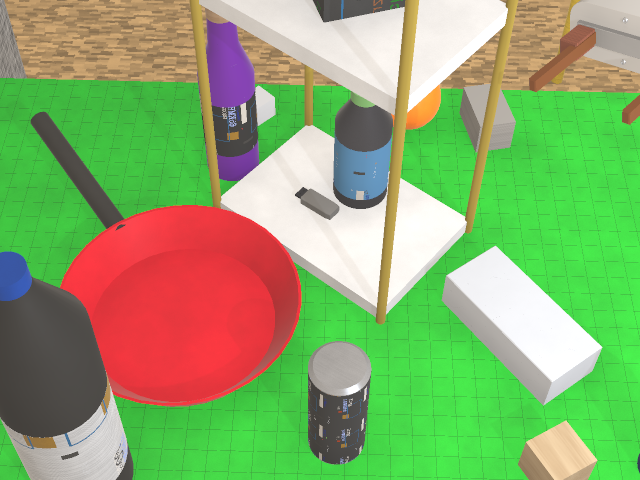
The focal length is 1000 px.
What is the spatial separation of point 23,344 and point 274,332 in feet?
1.153

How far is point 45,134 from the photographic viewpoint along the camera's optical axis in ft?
3.564

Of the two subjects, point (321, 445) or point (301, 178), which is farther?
point (301, 178)

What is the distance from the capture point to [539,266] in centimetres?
106.5

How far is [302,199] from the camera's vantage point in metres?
1.085

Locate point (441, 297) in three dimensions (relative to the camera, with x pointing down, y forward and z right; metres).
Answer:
(0.060, 1.039, 0.126)

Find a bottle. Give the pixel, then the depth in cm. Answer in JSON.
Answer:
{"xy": [231, 100], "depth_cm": 104.1}

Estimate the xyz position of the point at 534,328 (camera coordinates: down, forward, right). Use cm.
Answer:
(8.5, 96.2, 20.6)

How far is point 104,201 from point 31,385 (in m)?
0.375

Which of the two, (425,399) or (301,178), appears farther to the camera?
(301,178)

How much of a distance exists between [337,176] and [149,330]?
256 millimetres

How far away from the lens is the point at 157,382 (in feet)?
3.177

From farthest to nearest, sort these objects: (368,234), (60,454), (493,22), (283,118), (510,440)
(283,118), (368,234), (510,440), (493,22), (60,454)

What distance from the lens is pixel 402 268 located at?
3.411ft

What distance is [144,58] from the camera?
246.4cm

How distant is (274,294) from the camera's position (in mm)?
1028

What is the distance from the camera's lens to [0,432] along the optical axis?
938 millimetres

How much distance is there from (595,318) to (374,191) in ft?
0.867

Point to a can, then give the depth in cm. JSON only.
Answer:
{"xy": [338, 401], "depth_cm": 82.5}
